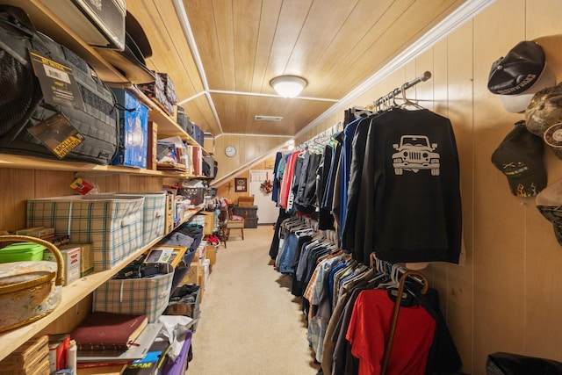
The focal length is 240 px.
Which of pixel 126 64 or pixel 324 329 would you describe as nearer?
pixel 126 64

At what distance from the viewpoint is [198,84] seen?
2.29 meters

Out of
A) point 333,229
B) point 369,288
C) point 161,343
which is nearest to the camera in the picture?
point 161,343

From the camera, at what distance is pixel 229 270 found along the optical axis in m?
3.62

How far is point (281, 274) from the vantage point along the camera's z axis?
11.5ft

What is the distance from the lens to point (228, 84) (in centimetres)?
239

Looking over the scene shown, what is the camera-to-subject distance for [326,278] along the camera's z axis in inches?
73.6

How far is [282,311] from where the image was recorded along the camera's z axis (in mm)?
2549

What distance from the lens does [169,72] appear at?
1.88 m

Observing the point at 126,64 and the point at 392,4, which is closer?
the point at 126,64

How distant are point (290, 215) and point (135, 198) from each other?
277 centimetres

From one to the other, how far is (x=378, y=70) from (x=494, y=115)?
108 centimetres

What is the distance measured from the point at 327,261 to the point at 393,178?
3.53 feet

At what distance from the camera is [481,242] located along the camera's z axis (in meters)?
1.24

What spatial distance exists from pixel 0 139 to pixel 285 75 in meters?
1.98

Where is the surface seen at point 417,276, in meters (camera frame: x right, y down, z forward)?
(0.76, 0.50, 1.36)

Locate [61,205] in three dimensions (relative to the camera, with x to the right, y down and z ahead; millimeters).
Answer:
(-770, 65, 851)

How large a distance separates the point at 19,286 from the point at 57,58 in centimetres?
55

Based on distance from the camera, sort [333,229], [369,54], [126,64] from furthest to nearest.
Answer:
[333,229] > [369,54] > [126,64]

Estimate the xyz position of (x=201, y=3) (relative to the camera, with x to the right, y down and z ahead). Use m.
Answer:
(-0.42, -0.97, 1.28)

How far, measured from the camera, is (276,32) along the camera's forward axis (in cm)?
152

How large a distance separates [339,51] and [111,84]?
1.44 metres

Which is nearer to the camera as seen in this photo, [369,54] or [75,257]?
[75,257]
